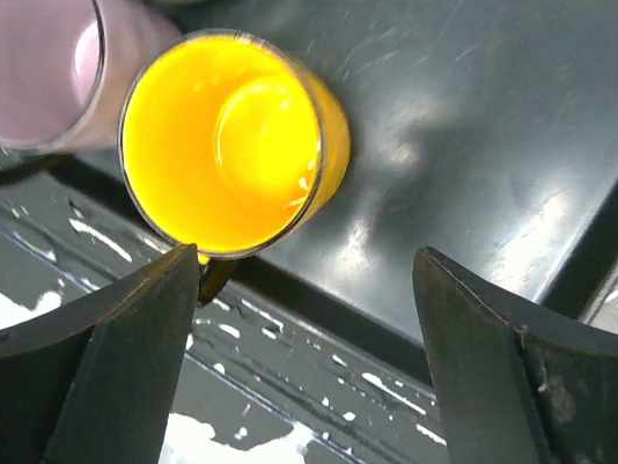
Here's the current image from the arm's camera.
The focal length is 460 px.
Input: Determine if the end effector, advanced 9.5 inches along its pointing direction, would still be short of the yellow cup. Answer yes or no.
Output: No.
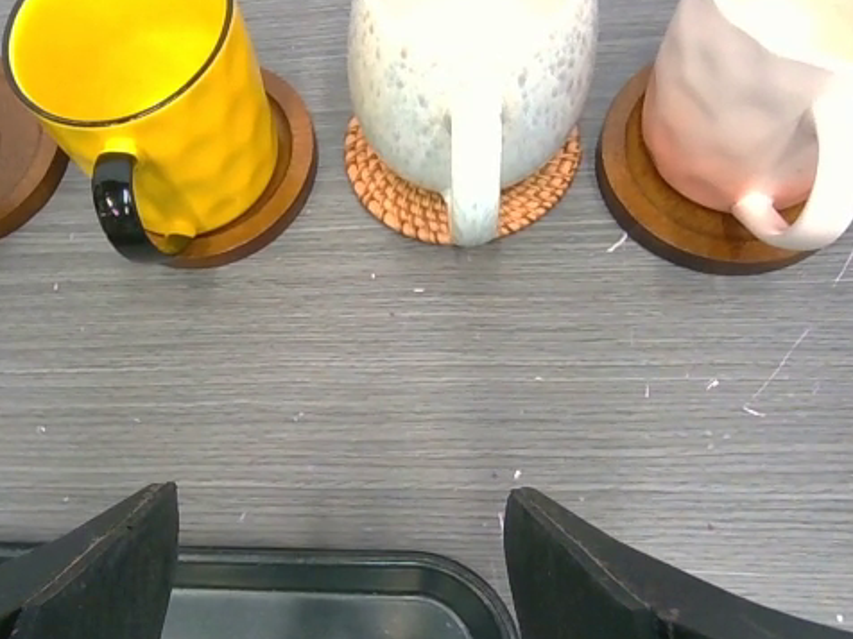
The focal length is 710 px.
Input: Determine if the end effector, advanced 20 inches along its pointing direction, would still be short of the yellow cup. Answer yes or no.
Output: No.
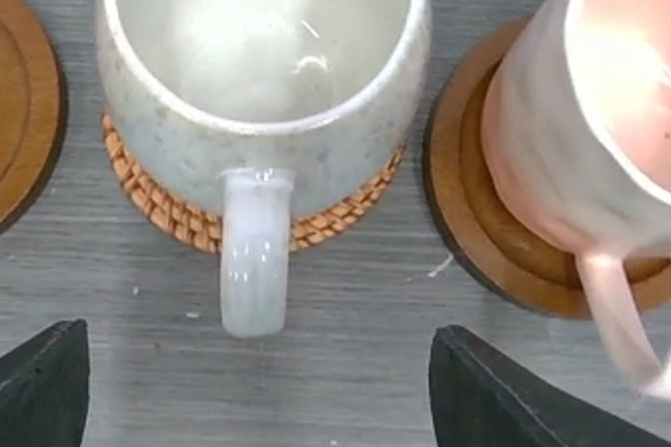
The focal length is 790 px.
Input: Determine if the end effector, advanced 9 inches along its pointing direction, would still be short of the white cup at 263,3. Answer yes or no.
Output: No.
